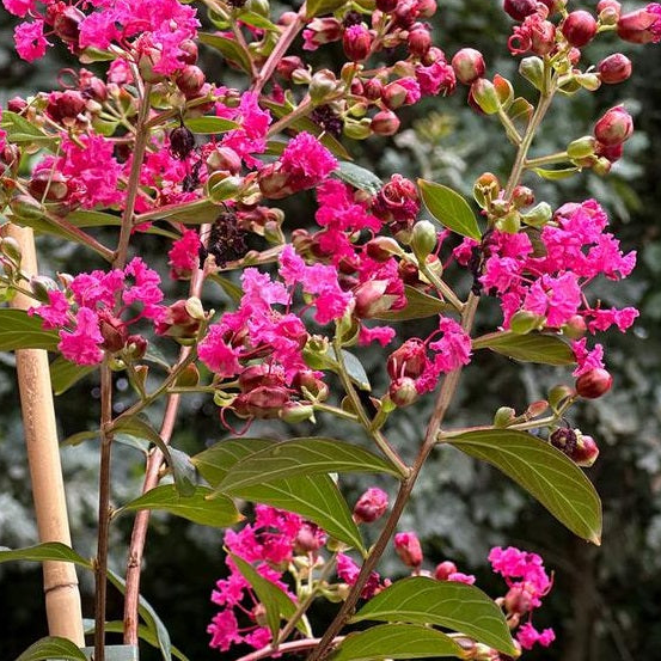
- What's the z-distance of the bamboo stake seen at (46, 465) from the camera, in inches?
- ~28.9 inches
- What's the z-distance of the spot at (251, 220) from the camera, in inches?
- ~28.9 inches
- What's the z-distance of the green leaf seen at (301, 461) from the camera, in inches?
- ~26.2 inches
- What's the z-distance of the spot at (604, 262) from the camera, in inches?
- ~27.3 inches
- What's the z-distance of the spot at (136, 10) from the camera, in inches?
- ~26.8 inches
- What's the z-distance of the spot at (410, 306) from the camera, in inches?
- ~27.8 inches
